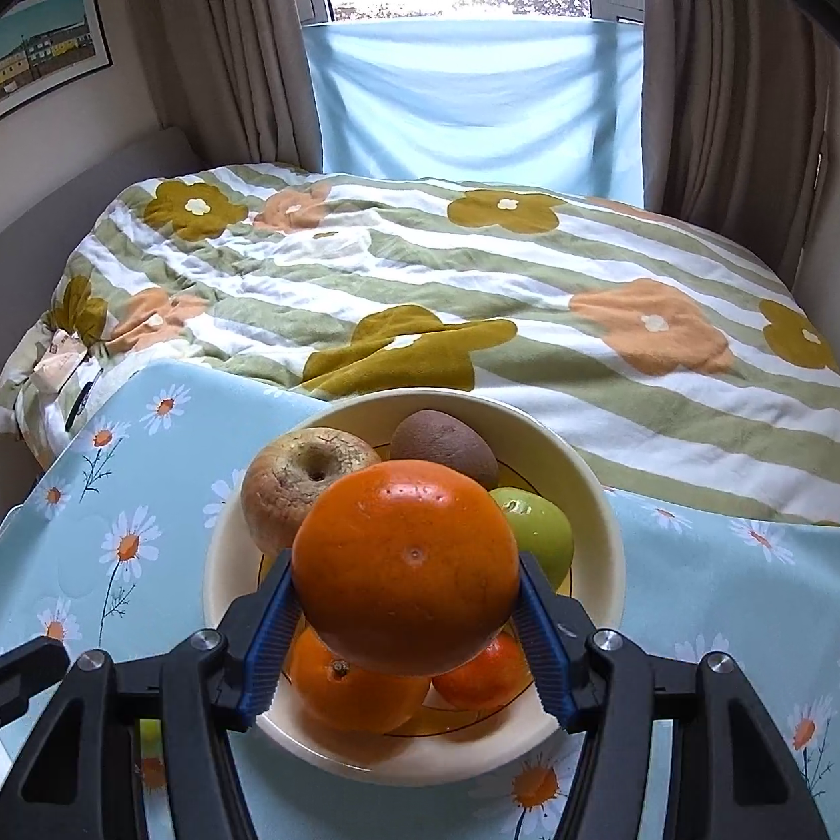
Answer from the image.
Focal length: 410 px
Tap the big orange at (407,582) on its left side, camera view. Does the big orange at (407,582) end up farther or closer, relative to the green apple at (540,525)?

closer

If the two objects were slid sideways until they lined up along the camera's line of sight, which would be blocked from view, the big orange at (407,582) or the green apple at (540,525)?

the green apple

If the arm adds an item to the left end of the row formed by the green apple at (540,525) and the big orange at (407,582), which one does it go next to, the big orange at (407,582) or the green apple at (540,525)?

the big orange

